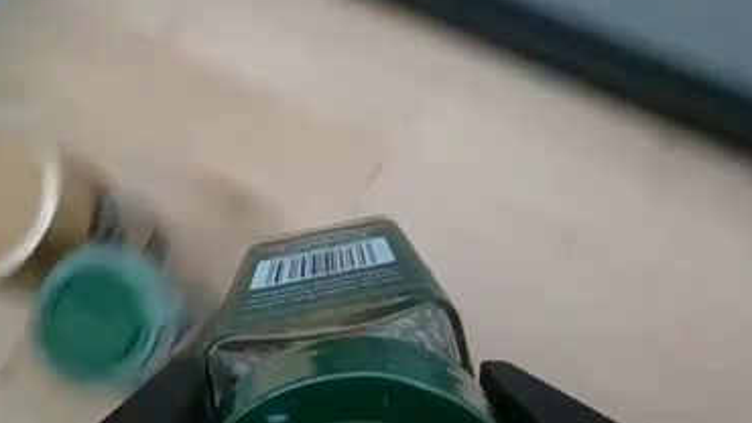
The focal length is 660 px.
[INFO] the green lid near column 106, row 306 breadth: 4.3 centimeters.
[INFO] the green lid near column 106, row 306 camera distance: 20.1 centimeters.
